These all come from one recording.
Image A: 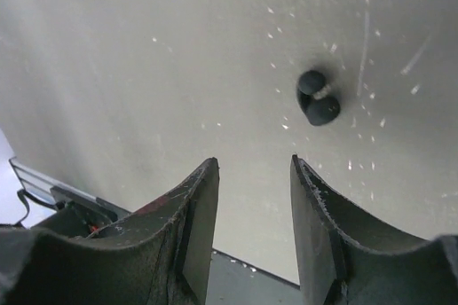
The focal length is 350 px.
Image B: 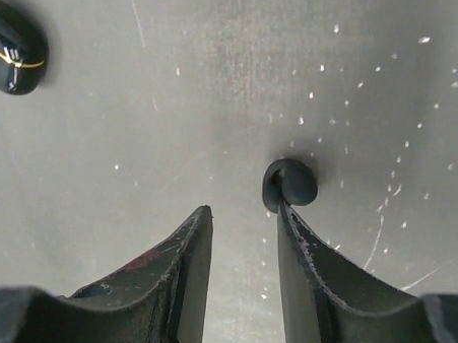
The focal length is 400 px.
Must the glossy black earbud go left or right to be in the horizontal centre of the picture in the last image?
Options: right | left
right
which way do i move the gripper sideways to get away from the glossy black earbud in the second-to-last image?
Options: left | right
left
